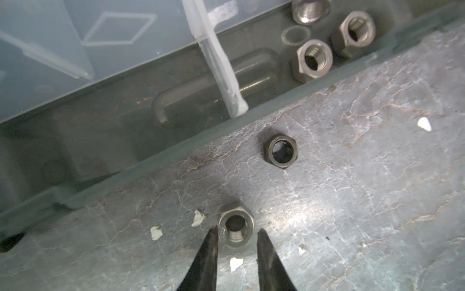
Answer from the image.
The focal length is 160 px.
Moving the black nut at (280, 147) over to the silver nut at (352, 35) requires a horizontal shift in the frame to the right.
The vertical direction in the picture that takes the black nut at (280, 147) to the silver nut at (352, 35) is up.
